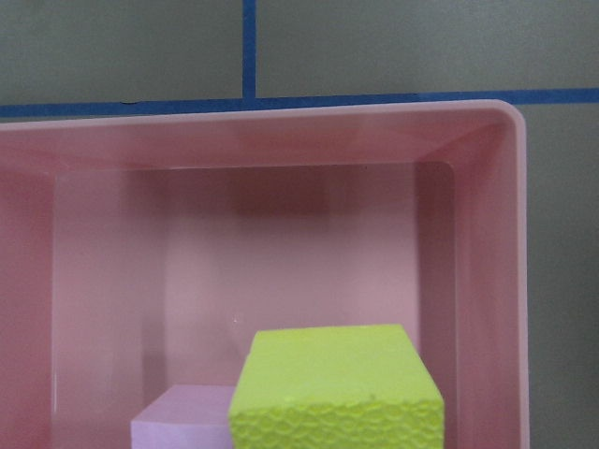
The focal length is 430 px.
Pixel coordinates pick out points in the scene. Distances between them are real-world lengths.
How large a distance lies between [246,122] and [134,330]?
0.649 ft

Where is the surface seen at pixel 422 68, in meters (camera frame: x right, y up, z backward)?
(0.086, 0.108, -0.303)

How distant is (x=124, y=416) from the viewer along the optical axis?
0.33 meters

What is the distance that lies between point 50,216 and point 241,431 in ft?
0.87

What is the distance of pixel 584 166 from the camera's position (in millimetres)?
286

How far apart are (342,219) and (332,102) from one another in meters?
0.09

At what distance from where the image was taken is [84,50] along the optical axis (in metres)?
0.34

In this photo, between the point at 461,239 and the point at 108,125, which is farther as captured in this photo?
the point at 461,239

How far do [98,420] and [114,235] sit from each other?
142 mm

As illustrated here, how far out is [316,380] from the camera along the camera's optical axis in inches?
6.37

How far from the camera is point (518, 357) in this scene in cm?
19.7

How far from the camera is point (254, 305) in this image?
31.4 cm

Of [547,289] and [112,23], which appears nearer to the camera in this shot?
[547,289]

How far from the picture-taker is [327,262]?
0.31 m

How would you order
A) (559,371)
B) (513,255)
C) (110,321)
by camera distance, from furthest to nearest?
(110,321) → (559,371) → (513,255)

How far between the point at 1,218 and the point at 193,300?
0.466 feet

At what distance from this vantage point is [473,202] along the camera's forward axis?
0.868 ft

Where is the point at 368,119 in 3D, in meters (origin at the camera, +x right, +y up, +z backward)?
(0.034, 0.051, -0.214)

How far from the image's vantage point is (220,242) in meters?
0.32

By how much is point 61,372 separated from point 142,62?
250 mm

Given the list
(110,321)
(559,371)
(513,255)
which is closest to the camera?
(513,255)

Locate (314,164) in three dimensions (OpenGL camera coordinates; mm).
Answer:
(11, 42, -309)

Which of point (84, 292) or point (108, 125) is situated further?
point (84, 292)
